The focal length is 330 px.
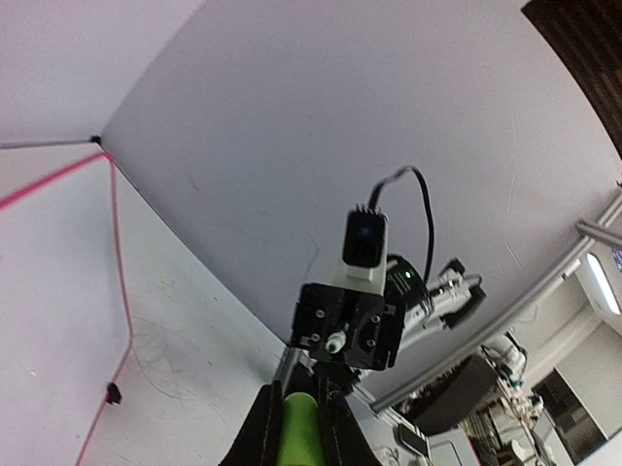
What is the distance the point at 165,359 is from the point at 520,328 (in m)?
4.54

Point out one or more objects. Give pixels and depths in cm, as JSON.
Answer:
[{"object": "green cap", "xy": [299, 432], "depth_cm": 6.6}]

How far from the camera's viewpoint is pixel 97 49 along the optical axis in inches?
20.42

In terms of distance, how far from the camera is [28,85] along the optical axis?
0.43 metres

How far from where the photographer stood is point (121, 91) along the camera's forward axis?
696 millimetres

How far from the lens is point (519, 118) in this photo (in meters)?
0.60

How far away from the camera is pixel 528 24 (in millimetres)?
542

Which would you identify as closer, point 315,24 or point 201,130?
point 315,24

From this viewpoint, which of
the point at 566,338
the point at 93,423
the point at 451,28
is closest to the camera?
the point at 93,423

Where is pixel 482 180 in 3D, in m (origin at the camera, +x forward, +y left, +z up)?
(0.647, -0.393, 0.103)

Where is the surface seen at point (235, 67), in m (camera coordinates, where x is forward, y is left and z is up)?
(0.682, 0.152, 0.362)

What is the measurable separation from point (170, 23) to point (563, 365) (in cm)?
600.2

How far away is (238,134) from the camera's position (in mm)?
714

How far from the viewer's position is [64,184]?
235 millimetres

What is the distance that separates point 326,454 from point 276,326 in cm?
75.6

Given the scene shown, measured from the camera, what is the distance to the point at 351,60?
0.64 m

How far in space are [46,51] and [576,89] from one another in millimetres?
1123

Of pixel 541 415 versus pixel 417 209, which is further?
pixel 541 415
